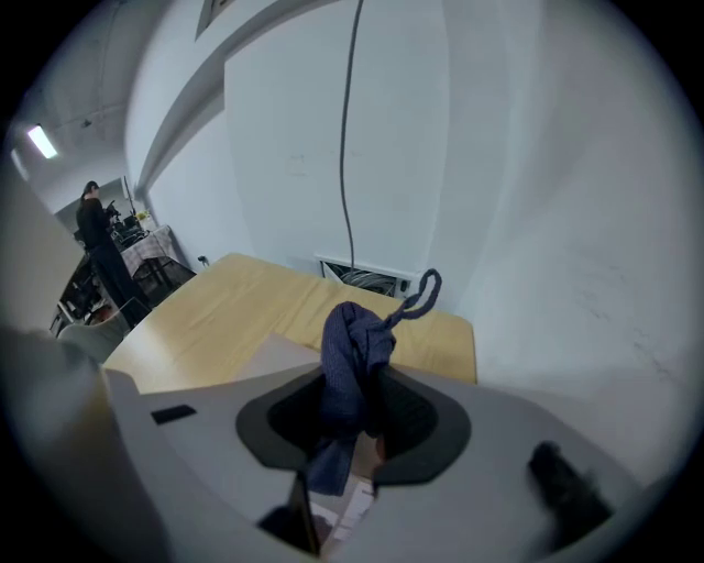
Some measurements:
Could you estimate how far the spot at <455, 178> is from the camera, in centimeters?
Maybe 22.6 centimeters.
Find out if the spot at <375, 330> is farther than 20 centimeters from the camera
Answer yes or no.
No
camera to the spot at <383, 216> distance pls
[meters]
It's 0.368 meters away.
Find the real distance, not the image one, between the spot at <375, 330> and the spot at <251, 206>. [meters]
Estimated: 0.639 meters.
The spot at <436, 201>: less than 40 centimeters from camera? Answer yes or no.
Yes
